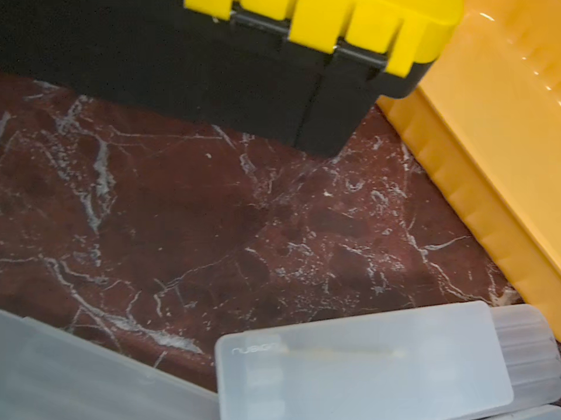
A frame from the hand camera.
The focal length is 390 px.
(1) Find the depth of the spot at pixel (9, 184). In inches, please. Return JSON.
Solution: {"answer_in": 10.9}
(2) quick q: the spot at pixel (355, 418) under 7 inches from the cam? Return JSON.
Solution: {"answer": false}
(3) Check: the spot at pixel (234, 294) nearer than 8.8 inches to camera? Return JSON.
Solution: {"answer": false}
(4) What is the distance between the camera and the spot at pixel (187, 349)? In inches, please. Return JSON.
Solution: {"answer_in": 10.2}
